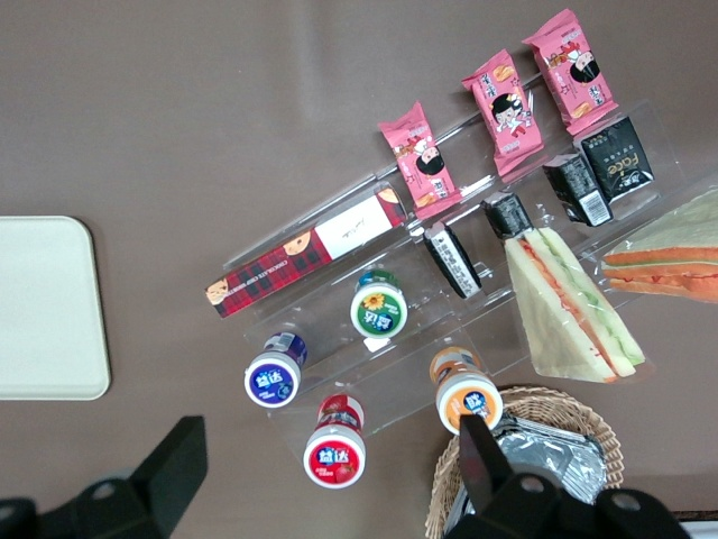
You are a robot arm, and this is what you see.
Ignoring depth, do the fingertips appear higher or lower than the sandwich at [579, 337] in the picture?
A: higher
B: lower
B
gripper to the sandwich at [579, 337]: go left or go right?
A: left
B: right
B
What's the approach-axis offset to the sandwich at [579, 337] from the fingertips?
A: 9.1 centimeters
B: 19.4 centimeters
B
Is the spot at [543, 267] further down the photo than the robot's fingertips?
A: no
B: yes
A
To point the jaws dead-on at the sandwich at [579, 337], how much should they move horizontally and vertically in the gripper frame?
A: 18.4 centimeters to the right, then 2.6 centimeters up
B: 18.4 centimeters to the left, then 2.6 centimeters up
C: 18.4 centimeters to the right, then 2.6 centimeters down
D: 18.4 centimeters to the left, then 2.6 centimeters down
C
